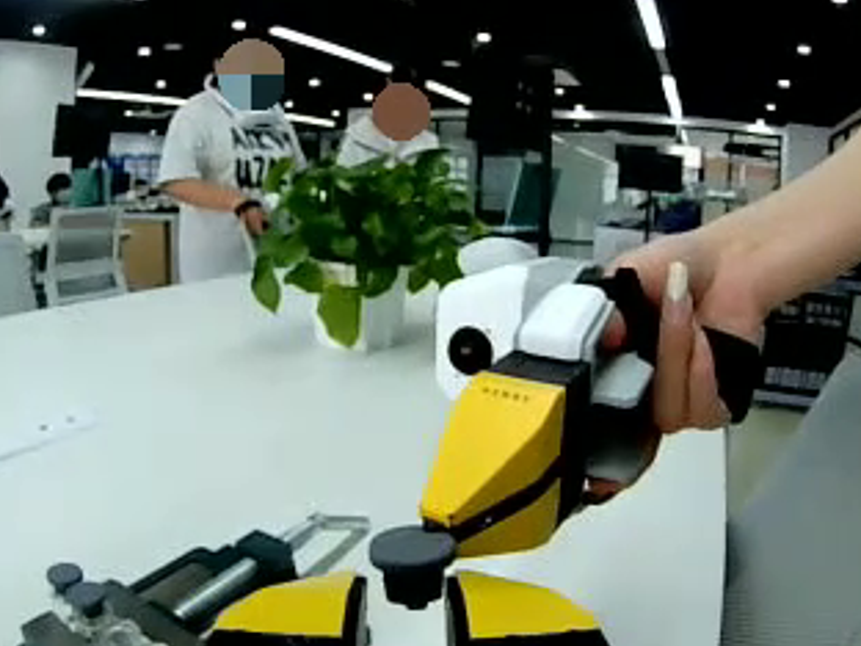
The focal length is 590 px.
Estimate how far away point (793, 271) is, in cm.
23.5
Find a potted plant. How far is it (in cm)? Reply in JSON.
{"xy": [357, 236], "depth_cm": 81.2}
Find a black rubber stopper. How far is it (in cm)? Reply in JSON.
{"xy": [412, 553], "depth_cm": 12.0}
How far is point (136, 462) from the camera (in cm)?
48.5
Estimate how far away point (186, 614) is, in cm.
24.6
